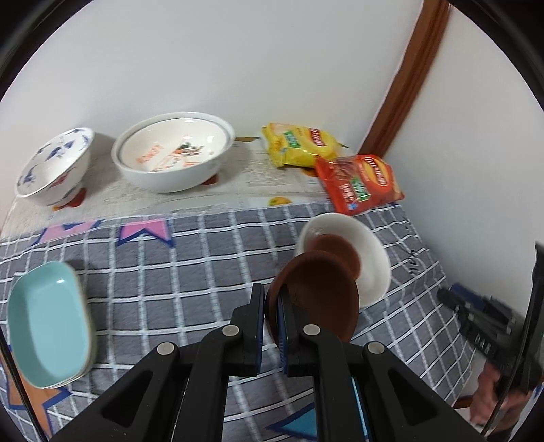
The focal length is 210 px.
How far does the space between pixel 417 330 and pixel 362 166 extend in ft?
0.954

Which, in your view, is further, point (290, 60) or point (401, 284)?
point (290, 60)

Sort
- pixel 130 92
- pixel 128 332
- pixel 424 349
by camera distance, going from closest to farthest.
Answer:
1. pixel 128 332
2. pixel 424 349
3. pixel 130 92

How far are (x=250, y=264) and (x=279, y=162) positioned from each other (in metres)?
0.196

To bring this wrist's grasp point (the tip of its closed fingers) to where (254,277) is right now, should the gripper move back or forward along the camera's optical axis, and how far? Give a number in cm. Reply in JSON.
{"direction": "forward", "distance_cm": 11.1}

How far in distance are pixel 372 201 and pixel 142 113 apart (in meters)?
0.450

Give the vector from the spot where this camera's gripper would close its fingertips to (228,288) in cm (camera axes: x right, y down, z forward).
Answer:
(-4.5, 2.3, 9.6)

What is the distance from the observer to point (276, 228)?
0.284m

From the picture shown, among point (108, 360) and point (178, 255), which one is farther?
point (178, 255)

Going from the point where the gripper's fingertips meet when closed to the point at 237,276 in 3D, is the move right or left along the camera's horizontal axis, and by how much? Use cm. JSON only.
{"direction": "left", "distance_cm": 3.6}

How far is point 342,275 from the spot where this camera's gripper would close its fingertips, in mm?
50

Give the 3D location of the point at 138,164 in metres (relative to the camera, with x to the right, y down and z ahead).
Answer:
(-0.215, -0.118, 0.281)

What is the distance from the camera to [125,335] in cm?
16.4

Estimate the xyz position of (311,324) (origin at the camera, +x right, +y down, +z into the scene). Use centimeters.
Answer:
(1.8, 3.7, 8.1)

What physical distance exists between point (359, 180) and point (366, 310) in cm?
20.9

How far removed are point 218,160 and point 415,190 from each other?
511 mm

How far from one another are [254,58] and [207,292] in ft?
1.312

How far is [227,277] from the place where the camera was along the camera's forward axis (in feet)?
0.767

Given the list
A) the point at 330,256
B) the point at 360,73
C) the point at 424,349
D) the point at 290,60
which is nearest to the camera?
the point at 330,256

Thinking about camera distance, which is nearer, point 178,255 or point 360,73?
point 178,255

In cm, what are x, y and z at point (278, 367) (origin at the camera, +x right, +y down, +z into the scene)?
(1.0, 13.3, 18.3)

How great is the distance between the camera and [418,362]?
20.4cm

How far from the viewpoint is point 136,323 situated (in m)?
0.176

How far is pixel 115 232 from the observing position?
0.708ft

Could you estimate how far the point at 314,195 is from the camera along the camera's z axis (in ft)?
1.144

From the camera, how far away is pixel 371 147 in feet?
1.740

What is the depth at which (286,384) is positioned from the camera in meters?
0.176
